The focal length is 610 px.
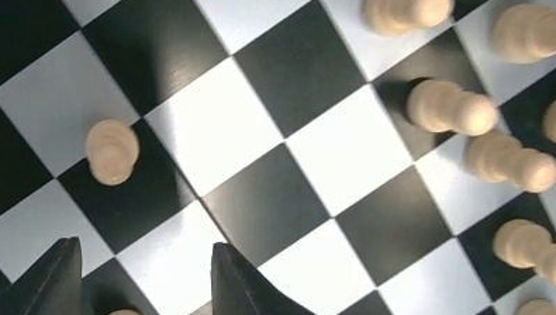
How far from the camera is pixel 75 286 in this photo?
12.3 cm

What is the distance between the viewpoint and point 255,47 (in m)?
0.185

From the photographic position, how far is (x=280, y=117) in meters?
0.192

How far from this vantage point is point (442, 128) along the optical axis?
7.86 inches

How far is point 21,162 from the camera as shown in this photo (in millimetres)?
172

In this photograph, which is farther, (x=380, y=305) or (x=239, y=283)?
(x=380, y=305)

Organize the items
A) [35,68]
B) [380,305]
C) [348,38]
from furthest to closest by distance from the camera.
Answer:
[380,305] > [348,38] > [35,68]

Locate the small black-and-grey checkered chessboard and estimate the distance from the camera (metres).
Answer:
(218, 123), 0.187 metres

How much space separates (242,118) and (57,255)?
0.082 m

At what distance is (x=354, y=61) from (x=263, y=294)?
10.6cm

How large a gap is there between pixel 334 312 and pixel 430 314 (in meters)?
0.035

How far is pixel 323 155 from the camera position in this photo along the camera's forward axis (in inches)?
7.85

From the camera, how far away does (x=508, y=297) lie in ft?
0.761

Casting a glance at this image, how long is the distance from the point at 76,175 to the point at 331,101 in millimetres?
82

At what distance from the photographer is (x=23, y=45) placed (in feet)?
0.542

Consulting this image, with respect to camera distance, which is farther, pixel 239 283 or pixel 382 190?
pixel 382 190

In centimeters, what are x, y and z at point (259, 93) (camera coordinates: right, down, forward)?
(-0.6, -1.9, 18.9)

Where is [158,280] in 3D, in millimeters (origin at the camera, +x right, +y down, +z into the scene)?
(-39, 40, 193)
